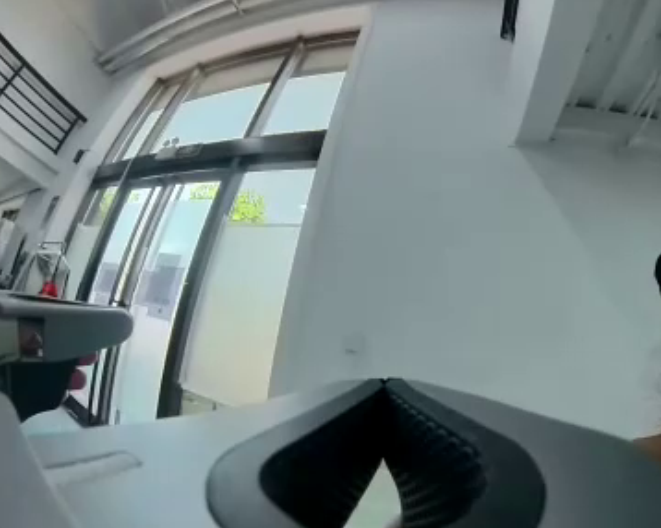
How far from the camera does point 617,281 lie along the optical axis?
86.6cm

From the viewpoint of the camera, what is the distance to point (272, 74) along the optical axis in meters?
2.954

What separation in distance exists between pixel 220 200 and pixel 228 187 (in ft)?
0.409

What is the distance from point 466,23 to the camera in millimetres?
1765

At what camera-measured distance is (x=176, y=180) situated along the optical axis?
2.656 m

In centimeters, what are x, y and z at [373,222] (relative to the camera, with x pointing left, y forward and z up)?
(-21.8, 139.5, 21.2)

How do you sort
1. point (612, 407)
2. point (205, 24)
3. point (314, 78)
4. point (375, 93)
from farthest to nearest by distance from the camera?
point (205, 24)
point (314, 78)
point (375, 93)
point (612, 407)

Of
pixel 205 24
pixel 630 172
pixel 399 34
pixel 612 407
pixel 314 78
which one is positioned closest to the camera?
pixel 612 407

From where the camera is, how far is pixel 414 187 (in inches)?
54.44

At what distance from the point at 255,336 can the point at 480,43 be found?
2.768 metres

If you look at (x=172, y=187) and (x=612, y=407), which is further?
(x=172, y=187)

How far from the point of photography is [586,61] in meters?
0.840

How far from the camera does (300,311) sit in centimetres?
136.2

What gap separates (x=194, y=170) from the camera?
2.544 m

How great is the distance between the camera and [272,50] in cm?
318.7

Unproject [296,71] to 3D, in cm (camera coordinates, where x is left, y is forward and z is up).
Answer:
(47.3, 284.7, 221.4)

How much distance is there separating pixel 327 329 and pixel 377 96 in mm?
1551

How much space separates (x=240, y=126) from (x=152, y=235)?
1372 millimetres

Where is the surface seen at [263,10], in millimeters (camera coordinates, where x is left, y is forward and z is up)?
(1041, 2871, 3274)

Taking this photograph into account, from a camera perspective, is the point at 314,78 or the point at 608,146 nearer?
the point at 608,146

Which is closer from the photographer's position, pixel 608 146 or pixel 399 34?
pixel 608 146

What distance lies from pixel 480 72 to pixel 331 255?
1659 millimetres

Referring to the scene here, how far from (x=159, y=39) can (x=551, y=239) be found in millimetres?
5643
